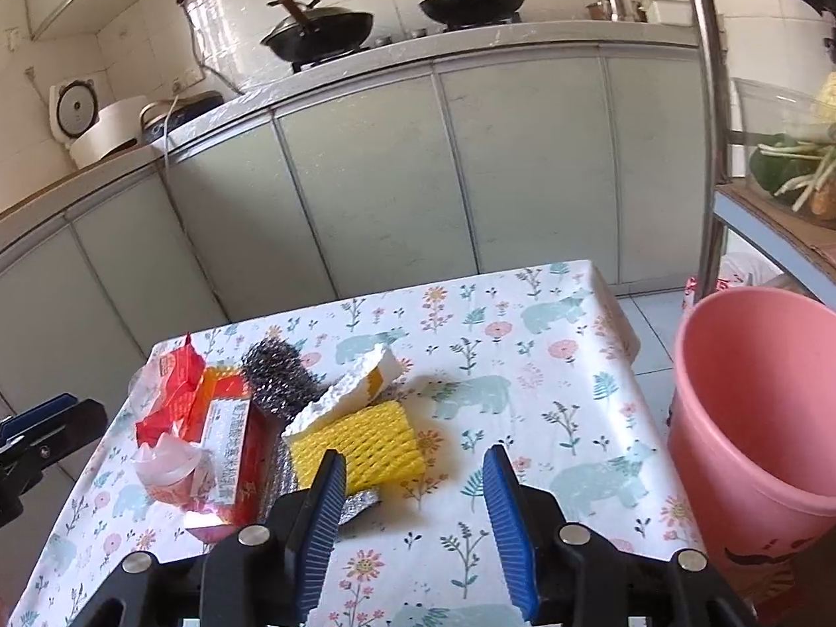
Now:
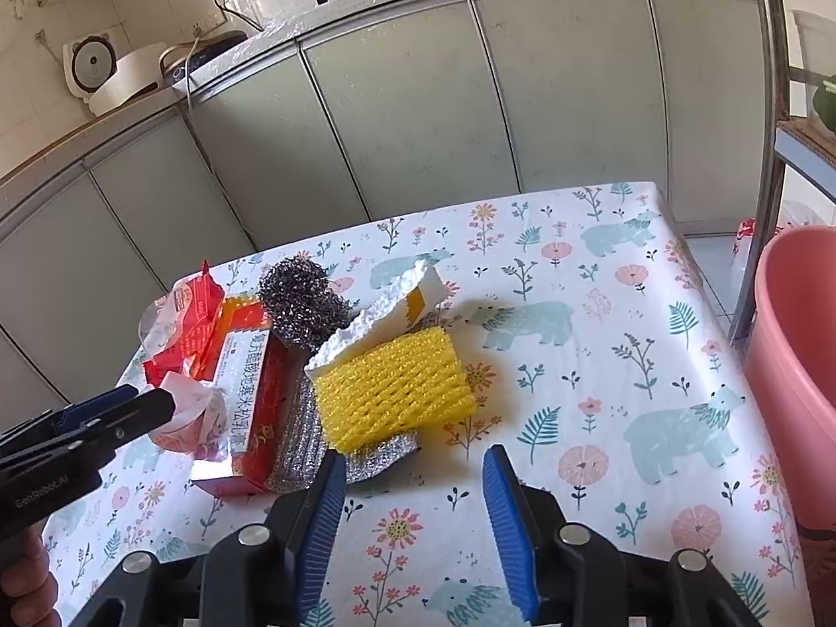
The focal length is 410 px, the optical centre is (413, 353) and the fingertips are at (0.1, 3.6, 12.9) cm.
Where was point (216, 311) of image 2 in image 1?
[198, 378]
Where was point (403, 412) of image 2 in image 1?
[366, 472]
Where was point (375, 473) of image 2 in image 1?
[344, 521]
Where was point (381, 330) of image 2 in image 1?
[347, 403]
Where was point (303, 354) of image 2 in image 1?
[279, 422]
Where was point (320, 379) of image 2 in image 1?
[296, 443]
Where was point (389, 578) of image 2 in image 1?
[359, 605]
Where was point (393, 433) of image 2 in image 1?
[358, 489]
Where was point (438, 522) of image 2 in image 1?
[397, 559]
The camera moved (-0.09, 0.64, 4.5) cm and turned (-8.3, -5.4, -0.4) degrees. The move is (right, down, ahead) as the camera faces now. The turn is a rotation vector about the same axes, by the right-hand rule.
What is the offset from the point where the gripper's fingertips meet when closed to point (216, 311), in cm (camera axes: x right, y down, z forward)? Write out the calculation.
Match in image 1: (198, 378)
Lens distortion: too large to triangulate
Estimated depth ≈ 29.4 cm
Right of the camera ≈ -15.4 cm
Down from the camera ≈ -3.3 cm
From the fingertips = (right, down, depth) − fingertips = (-15.4, -3.3, 29.4) − (0.1, 3.6, 12.9) = (-15.5, -6.9, 16.5) cm
Between the fingers? no
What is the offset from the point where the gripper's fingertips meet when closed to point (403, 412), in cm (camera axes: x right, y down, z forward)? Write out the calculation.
Match in image 1: (366, 472)
Lens distortion: small
Corrected for the turn = (366, 472) rotated by (8.3, 5.4, 0.4) degrees = (405, 409)
Disparity in y = 409 − 412 = -3 px, too small to triangulate
Estimated depth ≈ 19.3 cm
Right of the camera = (x − centre x) × depth ÷ focal length = (403 − 413) × 19.3 ÷ 410 = -0.5 cm
Down from the camera = (y − centre y) × depth ÷ focal length = (412 − 353) × 19.3 ÷ 410 = 2.8 cm
From the fingertips = (right, down, depth) − fingertips = (-0.5, 2.8, 19.3) − (0.1, 3.6, 12.9) = (-0.6, -0.8, 6.4) cm
Between the fingers? no
